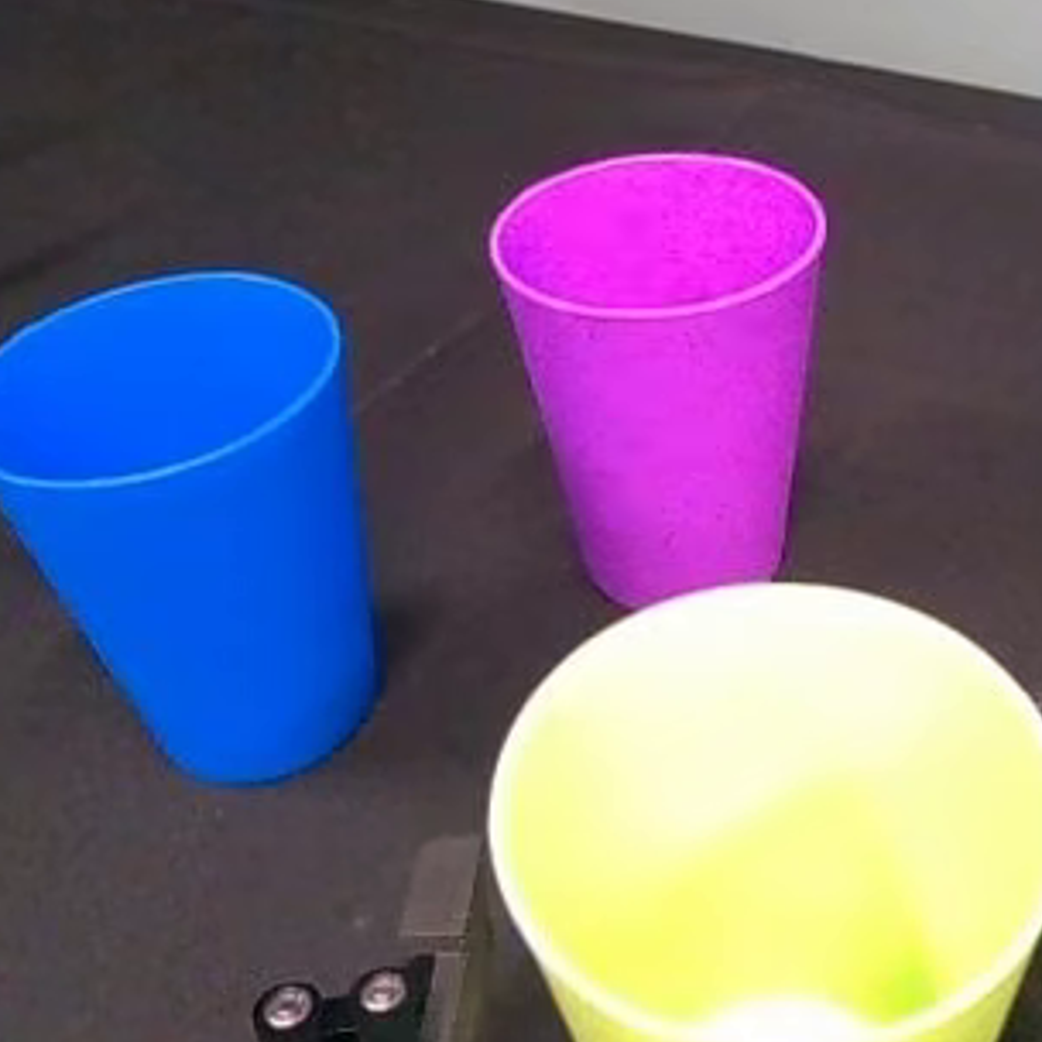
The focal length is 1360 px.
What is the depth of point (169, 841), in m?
0.25
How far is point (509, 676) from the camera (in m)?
0.28
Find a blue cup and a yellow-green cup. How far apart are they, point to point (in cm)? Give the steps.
Blue cup: pixel (186, 515), depth ≈ 21.0 cm
Yellow-green cup: pixel (772, 868), depth ≈ 18.3 cm
Difference across the image ≈ 10.1 cm
Depth difference = 21.0 − 18.3 = 2.7 cm
Total distance = √(difference across the image² + depth difference²) = √(10.1² + 2.7²) = 10.5 cm
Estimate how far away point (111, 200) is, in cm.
47.1
